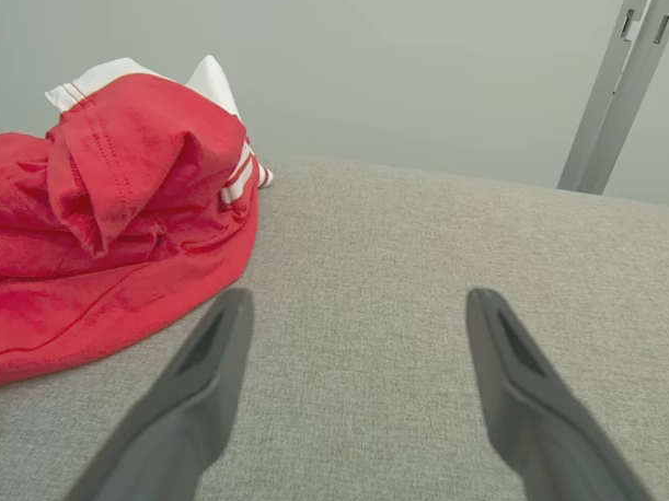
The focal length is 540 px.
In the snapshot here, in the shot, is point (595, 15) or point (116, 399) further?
point (595, 15)

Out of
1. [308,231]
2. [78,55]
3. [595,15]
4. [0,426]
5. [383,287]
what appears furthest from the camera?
[78,55]

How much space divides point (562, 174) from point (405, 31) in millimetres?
315

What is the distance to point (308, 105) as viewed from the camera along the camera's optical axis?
77.1 cm

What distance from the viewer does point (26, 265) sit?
255mm

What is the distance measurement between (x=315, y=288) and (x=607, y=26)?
61.5 cm

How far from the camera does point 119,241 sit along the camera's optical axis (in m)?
0.269

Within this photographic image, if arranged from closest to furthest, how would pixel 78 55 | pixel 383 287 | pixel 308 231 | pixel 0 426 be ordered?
pixel 0 426 → pixel 383 287 → pixel 308 231 → pixel 78 55

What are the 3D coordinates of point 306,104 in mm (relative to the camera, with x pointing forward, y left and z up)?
(771, 40, 209)

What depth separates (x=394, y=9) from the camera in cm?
70.0

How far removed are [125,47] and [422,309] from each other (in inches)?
25.11

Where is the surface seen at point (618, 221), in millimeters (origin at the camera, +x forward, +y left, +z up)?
(441, -237, 25)

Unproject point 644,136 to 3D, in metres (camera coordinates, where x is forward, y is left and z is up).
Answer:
(0.763, -0.447, 0.166)

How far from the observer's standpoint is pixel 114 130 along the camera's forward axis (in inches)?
10.26

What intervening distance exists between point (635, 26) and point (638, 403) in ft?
2.026

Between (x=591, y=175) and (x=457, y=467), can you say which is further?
(x=591, y=175)

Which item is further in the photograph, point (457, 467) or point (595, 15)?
point (595, 15)

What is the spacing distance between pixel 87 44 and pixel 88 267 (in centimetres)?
60.3

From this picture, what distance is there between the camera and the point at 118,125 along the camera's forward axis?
10.38 inches

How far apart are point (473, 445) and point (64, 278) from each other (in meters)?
0.211

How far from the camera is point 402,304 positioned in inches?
11.99

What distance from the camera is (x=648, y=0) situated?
0.676 meters

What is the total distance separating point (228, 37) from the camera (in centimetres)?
73.2
